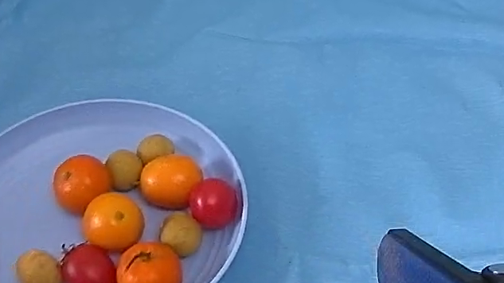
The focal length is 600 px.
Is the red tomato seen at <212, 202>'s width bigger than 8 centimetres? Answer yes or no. No
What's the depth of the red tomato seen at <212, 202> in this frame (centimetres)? 35.4 centimetres
